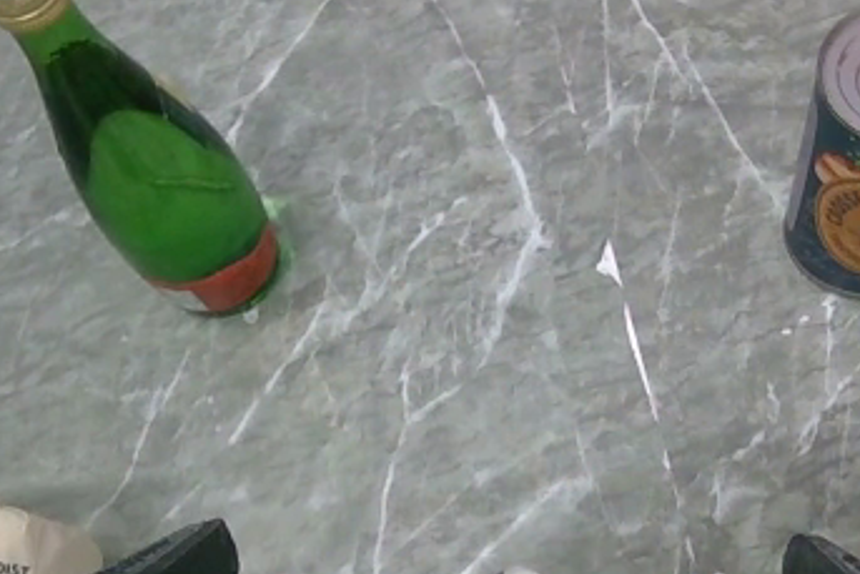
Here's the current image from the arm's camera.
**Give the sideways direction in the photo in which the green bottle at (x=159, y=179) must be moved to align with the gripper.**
right

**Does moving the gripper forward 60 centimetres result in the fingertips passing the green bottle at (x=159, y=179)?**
yep

